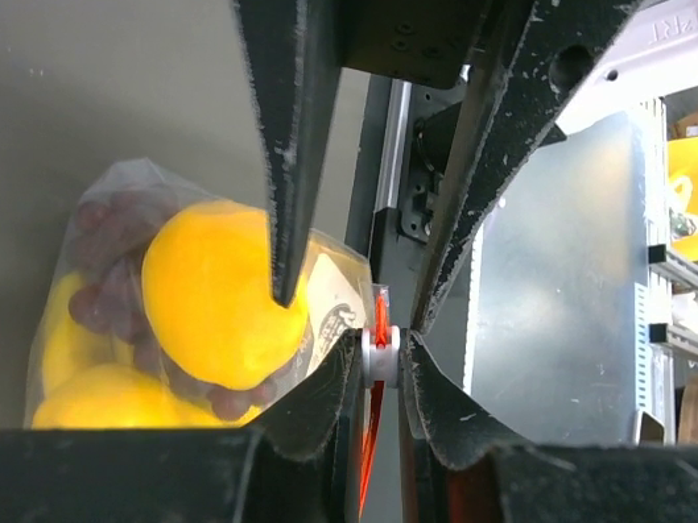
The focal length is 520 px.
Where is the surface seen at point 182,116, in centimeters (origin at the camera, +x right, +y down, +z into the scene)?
(-11.8, -10.3, 37.4)

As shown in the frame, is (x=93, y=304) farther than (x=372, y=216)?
No

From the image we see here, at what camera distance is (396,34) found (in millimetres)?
145

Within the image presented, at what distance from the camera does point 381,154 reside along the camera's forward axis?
1.629ft

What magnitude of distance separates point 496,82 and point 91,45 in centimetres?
32.6

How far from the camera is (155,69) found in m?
0.37

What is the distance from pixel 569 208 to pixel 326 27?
0.62 metres

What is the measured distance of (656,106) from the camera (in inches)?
34.93

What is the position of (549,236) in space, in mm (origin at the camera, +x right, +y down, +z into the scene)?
(249, -31, 628)

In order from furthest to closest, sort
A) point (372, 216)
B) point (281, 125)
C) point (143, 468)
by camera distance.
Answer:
1. point (372, 216)
2. point (281, 125)
3. point (143, 468)

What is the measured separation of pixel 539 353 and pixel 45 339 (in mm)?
486

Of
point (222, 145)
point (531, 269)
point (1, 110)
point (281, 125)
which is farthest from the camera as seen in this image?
point (531, 269)

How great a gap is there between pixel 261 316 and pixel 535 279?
47.0 centimetres

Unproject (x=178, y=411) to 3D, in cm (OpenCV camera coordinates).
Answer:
(-7.5, 6.6, 22.8)

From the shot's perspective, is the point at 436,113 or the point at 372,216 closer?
the point at 372,216

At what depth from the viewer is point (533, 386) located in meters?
0.56

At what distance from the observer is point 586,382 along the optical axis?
628mm

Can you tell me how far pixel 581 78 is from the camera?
0.10 metres

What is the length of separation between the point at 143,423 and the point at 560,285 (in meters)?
0.54

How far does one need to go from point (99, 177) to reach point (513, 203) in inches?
17.18

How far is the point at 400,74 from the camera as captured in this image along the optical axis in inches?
6.42

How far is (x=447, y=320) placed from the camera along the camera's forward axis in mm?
493

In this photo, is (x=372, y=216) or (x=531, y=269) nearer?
(x=372, y=216)
